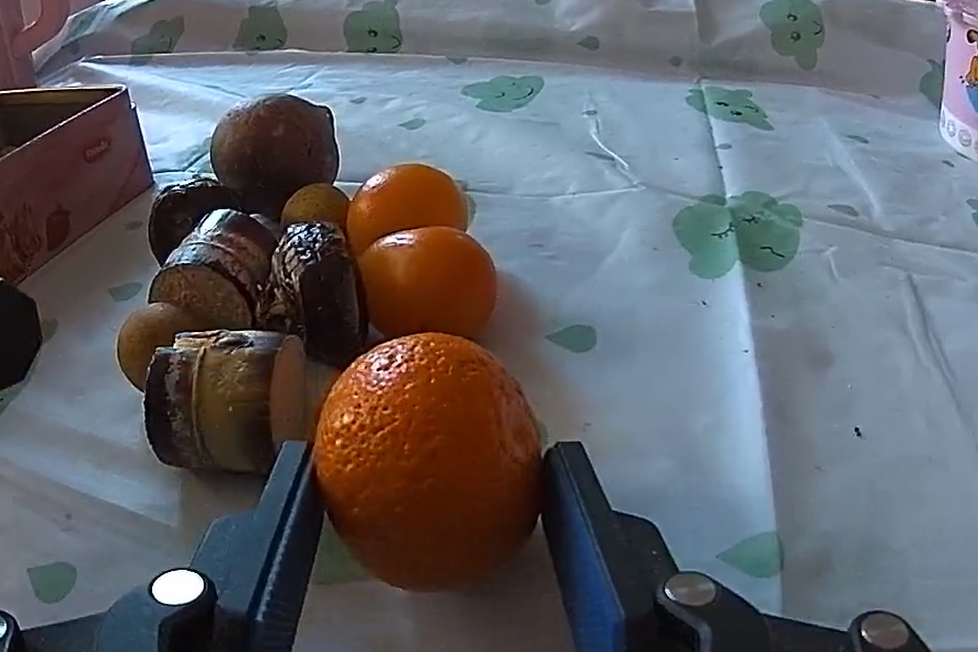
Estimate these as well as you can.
Query: If the camera fired its flash, would the brown round fruit at 276,145 catch less of that light than the large orange at 428,447?
Result: Yes.
Query: To slide the brown round fruit at 276,145 away from the large orange at 428,447, which way should I push it, right or left, from the camera's view?
Result: Left.
Query: If the image were displayed upside down on a monitor, which of the large orange at 428,447 or the brown round fruit at 276,145 would a viewer see further up the screen?
Result: The large orange.
Query: Suppose the picture is mirrored top-to-bottom. Is the brown round fruit at 276,145 then to the left or right of the large orange at 428,447?
Result: Left.
